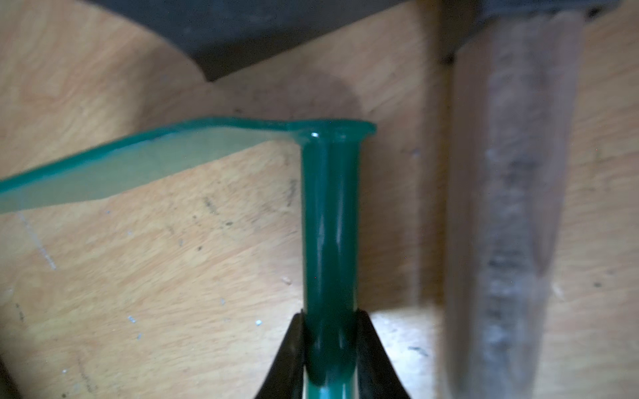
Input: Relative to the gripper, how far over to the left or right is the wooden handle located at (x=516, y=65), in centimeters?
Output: right by 4.6 centimeters
